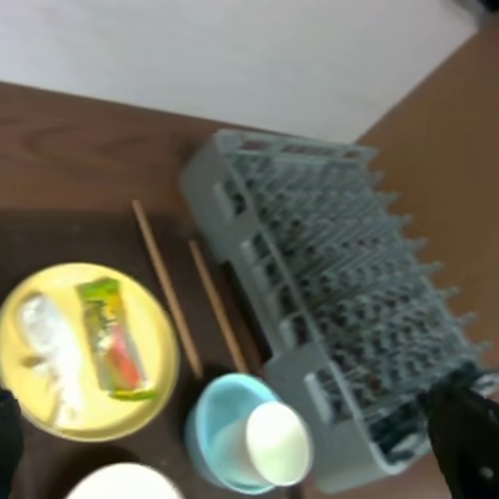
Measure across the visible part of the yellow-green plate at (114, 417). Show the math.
True span ≈ 18.4 cm
Edges: (31, 277), (140, 425)
Apparent span = √((140 − 31)² + (425 − 277)²) = 184 px
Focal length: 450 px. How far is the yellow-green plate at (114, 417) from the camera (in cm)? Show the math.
Depth = focal length × true span ÷ apparent span = 450 × 18.4 ÷ 184 = 45.0 cm
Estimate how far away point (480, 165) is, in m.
0.90
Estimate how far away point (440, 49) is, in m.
0.89
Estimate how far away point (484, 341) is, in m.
0.90
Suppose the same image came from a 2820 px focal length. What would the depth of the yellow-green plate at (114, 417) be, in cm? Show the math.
Depth = focal length × true span ÷ apparent span = 2820 × 18.4 ÷ 184 = 282.0 cm
